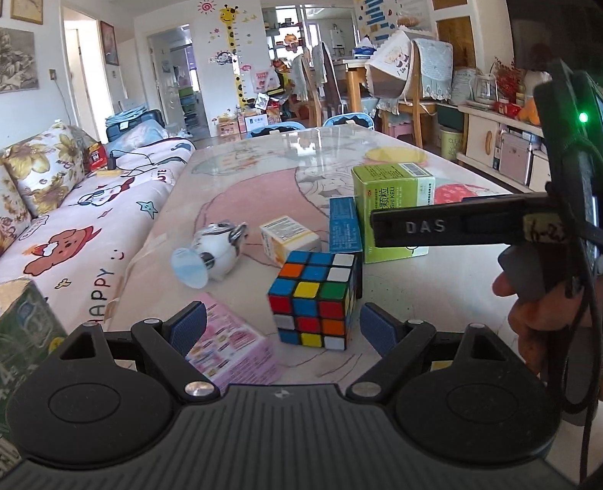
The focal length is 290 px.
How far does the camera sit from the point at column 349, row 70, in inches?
Maybe 71.2 inches.
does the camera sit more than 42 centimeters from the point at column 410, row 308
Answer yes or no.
No.
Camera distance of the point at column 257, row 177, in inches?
20.9 inches or so.
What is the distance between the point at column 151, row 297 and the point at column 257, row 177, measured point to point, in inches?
~13.2 inches
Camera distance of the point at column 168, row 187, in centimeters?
The depth is 95.0 centimeters.
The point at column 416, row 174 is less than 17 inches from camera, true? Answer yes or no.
Yes.
